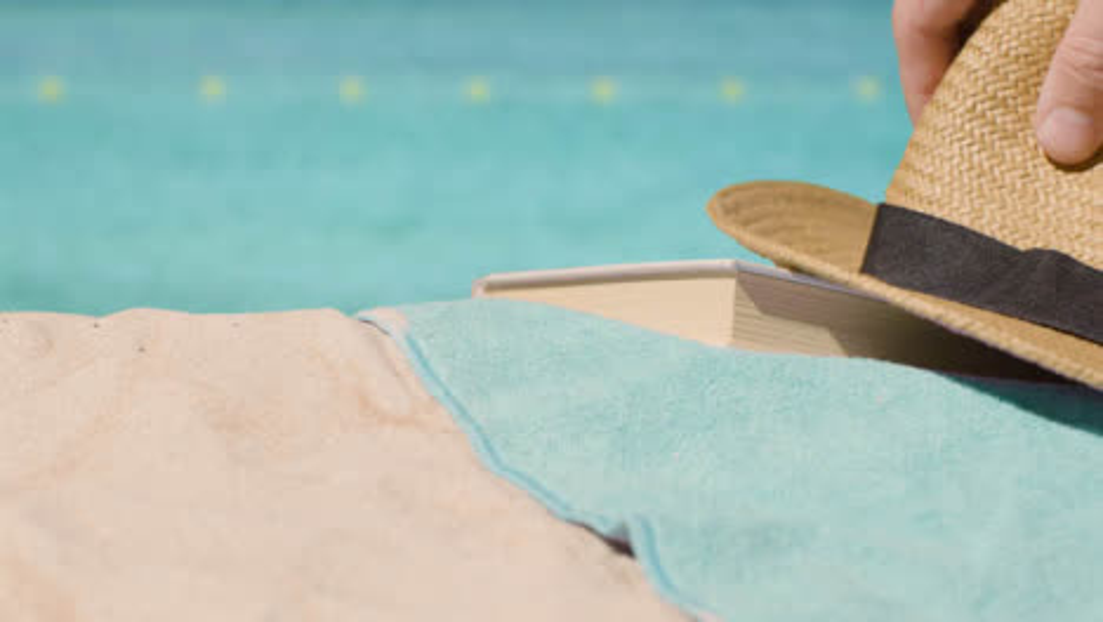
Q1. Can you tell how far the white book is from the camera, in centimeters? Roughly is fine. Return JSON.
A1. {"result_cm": 58}

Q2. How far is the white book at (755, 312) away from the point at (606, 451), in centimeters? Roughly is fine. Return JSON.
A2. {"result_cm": 10}

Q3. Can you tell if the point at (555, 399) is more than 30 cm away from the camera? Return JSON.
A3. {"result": true}

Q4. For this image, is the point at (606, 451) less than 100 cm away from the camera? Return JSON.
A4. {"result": true}

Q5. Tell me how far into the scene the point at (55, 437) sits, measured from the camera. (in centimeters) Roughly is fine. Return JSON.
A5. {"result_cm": 51}

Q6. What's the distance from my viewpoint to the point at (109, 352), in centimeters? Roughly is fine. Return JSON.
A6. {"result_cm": 55}

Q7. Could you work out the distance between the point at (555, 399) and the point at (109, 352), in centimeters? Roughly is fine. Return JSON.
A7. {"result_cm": 15}

